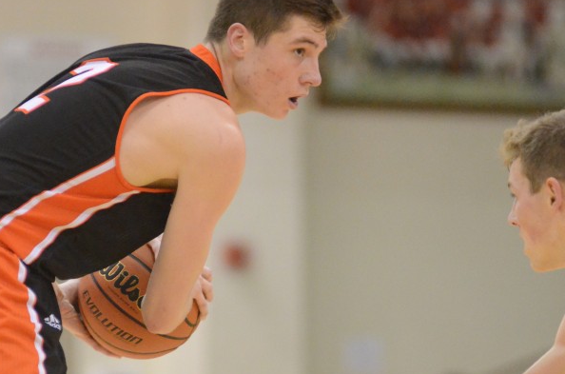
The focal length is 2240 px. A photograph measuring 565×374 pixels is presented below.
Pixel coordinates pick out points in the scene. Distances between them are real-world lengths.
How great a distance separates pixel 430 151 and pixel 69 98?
15538 millimetres

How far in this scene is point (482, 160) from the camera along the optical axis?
21.0 meters

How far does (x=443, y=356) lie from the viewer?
20.6 metres

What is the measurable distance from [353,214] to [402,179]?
2.12 feet

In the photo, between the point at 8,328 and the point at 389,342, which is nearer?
the point at 8,328

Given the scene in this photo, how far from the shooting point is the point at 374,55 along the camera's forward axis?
67.5 ft

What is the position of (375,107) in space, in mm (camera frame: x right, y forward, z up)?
(850, 20522, 732)

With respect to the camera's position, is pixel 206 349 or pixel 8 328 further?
pixel 206 349

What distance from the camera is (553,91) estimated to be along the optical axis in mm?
21417

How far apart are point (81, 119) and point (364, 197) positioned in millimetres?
15108

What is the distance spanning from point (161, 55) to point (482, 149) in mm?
15616

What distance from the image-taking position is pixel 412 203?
20.7 meters

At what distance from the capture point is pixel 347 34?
20.4 meters

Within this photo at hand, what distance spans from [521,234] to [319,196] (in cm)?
1394

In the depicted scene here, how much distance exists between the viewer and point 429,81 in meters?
20.9

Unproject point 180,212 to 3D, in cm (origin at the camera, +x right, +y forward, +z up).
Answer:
(-24, 530, -6)

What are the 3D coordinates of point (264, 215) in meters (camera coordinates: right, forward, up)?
(-0.15, 19.03, -0.24)

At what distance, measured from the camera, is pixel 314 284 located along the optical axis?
2003 centimetres

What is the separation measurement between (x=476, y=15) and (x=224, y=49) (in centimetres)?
1537

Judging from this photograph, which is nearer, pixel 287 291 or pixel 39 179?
pixel 39 179

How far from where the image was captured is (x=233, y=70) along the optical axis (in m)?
5.86
